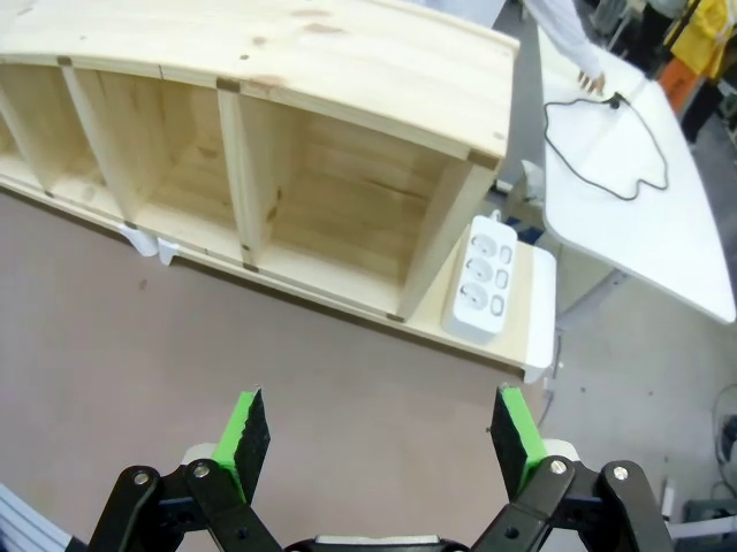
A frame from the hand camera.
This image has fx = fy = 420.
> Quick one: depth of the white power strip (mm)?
492
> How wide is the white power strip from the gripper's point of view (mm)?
75
